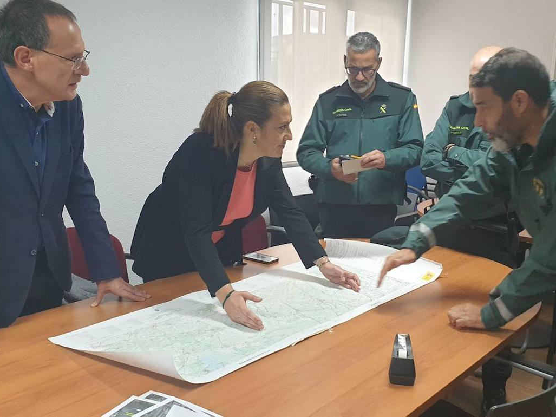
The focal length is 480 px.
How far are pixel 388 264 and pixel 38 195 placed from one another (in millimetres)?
1143

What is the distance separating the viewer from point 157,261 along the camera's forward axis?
6.15ft

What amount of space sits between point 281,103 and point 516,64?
2.41 ft

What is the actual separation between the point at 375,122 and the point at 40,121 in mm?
1731

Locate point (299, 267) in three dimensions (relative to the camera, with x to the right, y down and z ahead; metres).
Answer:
(0.09, 0.24, 1.93)

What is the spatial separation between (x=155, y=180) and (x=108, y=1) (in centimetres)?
111

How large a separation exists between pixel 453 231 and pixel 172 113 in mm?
2091

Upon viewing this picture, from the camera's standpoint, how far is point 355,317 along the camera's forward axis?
1.48 m

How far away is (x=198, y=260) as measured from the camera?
5.06 ft

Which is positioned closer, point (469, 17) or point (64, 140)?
point (64, 140)

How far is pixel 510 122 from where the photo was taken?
4.75 ft

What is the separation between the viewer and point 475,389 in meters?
2.50

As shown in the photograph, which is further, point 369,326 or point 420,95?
point 420,95

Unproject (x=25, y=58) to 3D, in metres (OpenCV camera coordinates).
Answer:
(-0.69, -0.41, 1.30)

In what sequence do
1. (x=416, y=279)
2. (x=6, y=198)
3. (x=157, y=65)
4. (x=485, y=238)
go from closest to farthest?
1. (x=6, y=198)
2. (x=416, y=279)
3. (x=485, y=238)
4. (x=157, y=65)

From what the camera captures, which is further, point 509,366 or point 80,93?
point 80,93

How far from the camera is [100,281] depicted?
5.19 ft

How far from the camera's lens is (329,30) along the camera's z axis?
4.30m

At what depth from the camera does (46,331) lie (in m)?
1.36

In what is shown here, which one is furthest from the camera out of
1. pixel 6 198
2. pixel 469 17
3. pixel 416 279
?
pixel 469 17

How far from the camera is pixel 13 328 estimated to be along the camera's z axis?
138cm

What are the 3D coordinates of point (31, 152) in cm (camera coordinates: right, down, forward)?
(-70, -16, 136)

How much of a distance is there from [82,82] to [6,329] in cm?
172
